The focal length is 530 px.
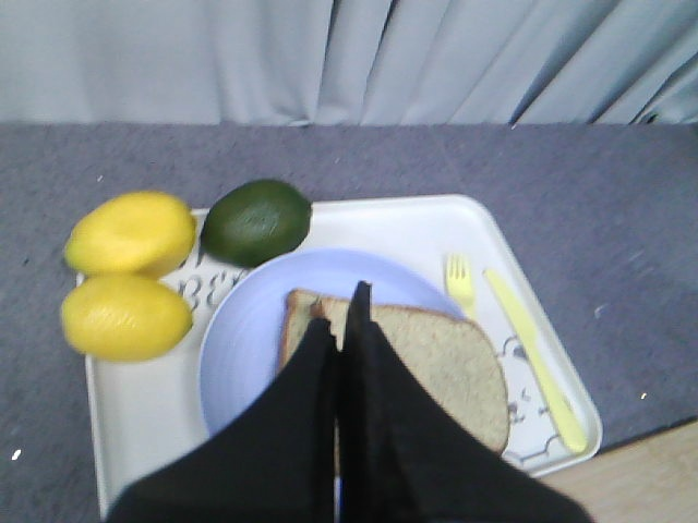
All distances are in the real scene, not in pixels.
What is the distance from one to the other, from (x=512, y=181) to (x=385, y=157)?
15.5cm

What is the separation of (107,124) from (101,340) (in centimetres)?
22.7

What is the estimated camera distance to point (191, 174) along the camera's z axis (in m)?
0.468

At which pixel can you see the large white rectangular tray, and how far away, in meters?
[360,223], 0.494 meters

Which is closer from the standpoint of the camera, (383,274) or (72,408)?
(72,408)

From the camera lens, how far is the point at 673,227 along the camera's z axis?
660 mm

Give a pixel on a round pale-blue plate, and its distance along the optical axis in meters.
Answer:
(247, 350), 0.396 meters

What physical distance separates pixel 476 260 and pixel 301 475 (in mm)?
472

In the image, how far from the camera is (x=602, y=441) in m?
0.458

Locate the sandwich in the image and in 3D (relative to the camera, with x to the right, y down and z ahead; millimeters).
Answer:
(447, 371), at (68, 93, 372)

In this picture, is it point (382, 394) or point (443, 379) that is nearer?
point (382, 394)

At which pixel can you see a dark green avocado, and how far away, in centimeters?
(255, 221), 38.9 centimeters

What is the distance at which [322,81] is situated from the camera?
0.497m

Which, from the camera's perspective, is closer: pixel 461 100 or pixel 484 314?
pixel 484 314

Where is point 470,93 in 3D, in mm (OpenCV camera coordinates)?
(133, -159, 590)

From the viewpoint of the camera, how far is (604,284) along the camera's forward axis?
56.4cm

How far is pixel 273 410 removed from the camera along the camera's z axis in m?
0.081

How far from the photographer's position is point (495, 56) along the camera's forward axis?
1.802 ft

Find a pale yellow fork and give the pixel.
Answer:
(460,287)

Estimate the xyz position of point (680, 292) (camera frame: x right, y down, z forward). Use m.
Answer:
(0.364, 0.061, 0.596)

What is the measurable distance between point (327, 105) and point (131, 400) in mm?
324

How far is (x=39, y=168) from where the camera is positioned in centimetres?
42.2
